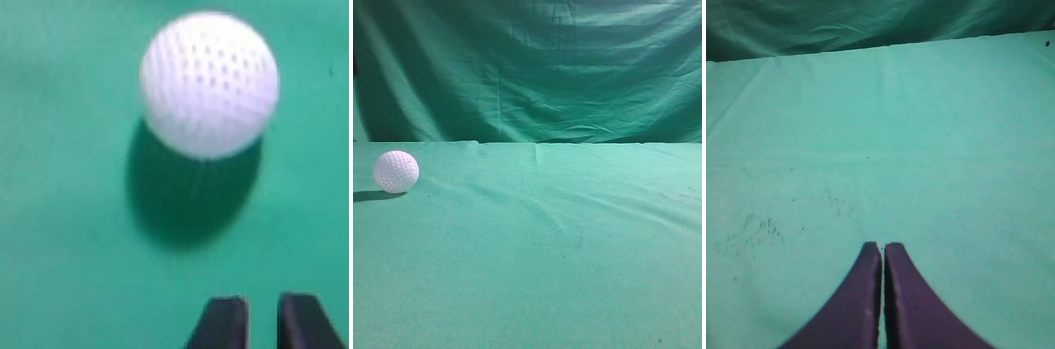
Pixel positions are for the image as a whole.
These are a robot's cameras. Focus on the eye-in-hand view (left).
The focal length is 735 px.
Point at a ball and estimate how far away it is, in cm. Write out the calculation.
Position in the image: (207, 84)
Opposite edges: (209, 12), (209, 159)
Apparent size = 159 − 12 = 147 px
Real size ≈ 4.0 cm
Distance = focal length × real size / apparent size = 735 × 4.0 / 147 = 20.0 cm
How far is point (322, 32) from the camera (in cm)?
23.2
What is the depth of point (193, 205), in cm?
22.9
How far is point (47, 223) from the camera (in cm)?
22.9
